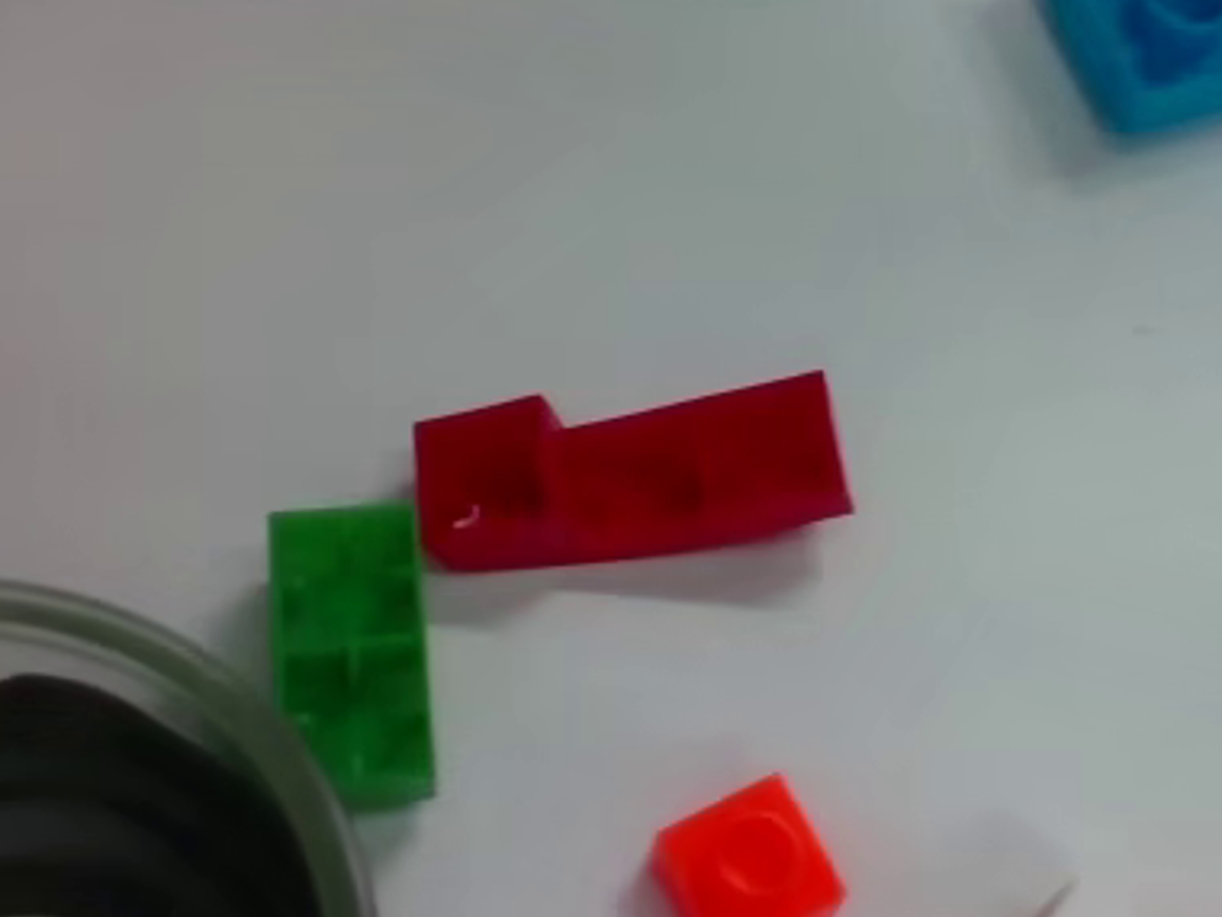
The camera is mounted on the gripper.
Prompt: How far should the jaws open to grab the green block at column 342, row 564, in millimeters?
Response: 16 millimeters

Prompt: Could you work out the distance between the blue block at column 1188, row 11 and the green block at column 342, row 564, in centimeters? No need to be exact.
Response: 14 centimeters

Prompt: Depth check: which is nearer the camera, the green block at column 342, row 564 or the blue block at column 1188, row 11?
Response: the green block

